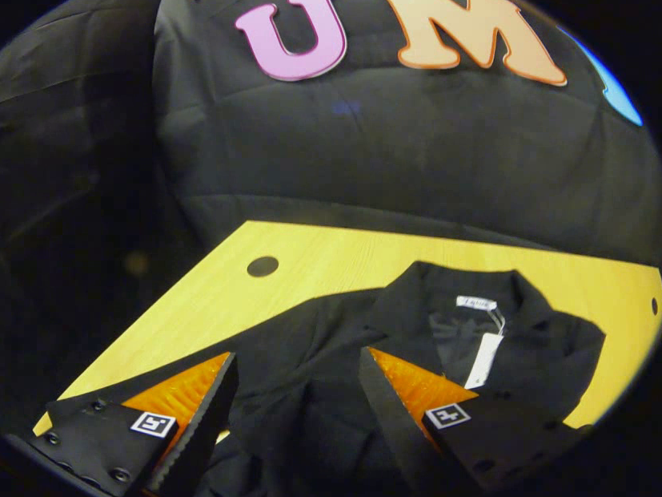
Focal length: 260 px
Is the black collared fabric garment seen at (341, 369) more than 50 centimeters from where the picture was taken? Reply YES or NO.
NO.

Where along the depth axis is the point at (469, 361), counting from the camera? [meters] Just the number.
0.225

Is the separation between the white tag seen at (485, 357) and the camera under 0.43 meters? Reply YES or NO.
YES.

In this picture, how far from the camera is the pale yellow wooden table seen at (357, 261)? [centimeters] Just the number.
41.4

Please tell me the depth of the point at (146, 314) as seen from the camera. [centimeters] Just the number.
33.6

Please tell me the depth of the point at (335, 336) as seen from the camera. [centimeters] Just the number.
27.5

